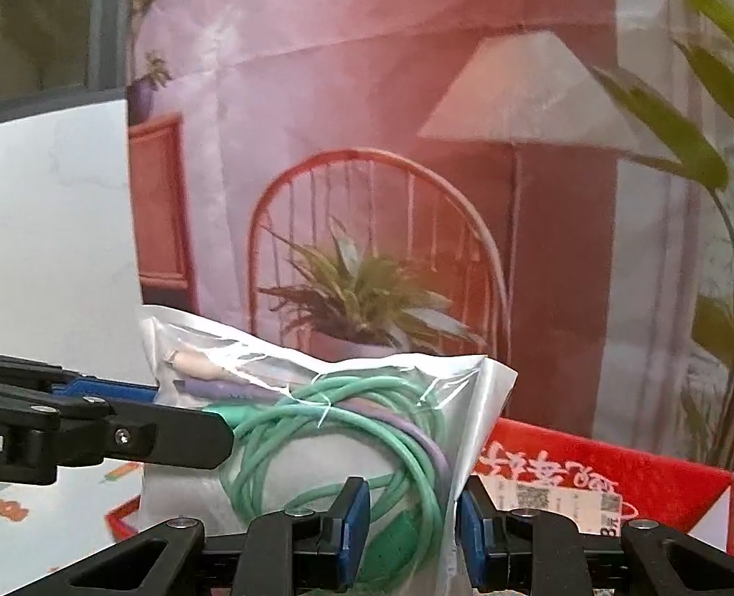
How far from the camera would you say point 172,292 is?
93.3 cm

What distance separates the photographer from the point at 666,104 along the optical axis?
0.435 m

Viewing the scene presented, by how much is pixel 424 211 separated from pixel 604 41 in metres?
0.282

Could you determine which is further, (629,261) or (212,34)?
(212,34)

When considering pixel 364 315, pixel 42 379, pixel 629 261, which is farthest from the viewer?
pixel 364 315

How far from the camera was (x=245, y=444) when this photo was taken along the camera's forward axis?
0.519 feet

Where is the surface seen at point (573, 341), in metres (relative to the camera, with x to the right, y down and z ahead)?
(0.223, 0.045, 0.550)

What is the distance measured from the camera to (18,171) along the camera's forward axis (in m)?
1.003

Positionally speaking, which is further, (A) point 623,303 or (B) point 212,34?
(B) point 212,34

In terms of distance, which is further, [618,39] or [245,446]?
[618,39]

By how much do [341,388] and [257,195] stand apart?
2.143 feet

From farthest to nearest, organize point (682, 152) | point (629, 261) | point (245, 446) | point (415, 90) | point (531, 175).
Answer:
point (415, 90)
point (531, 175)
point (629, 261)
point (682, 152)
point (245, 446)

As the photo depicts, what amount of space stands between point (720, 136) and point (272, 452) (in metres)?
0.487

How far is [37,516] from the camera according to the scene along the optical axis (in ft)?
1.442

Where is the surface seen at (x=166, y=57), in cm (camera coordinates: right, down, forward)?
(-35.0, -42.2, 81.6)

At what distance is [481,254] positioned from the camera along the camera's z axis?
1.933 feet

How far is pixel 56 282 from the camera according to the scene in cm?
108.6

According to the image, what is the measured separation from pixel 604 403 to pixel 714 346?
0.470 feet

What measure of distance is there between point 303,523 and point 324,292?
644mm

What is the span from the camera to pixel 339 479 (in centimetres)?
14.3

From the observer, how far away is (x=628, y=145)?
18.41 inches

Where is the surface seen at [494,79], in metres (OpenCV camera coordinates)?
(0.131, -0.237, 0.530)

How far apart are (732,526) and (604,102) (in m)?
0.408
